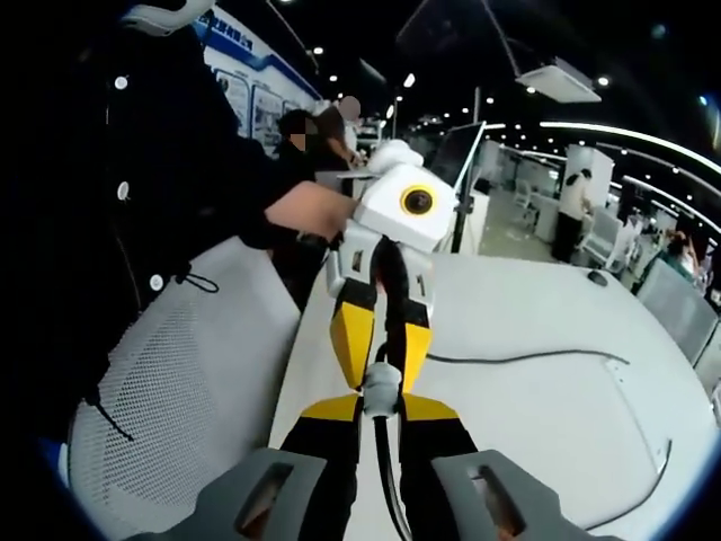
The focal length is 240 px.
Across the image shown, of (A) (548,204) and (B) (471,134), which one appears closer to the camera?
(B) (471,134)

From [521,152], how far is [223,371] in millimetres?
6050

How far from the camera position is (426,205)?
0.178 meters

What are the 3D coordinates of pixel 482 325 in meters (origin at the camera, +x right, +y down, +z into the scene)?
(0.204, 0.080, 0.396)

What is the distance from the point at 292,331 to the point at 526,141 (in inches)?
237.60

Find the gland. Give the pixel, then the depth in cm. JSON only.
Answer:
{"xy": [383, 390], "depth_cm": 10.7}

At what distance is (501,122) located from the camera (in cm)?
383.9

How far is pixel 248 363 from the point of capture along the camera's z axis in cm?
26.7

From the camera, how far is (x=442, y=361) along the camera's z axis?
1.070 ft

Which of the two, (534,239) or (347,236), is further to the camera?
(534,239)

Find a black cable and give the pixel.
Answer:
(381, 455)

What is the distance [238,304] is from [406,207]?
0.248 meters

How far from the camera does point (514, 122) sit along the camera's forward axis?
3.729m

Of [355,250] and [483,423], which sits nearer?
[355,250]

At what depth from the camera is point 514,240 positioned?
312.4 cm

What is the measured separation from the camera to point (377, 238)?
19.7cm

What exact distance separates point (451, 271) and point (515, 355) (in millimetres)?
283

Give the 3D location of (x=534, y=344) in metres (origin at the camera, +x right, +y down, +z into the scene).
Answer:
(0.296, 0.114, 0.348)

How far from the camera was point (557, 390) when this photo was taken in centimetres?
25.8
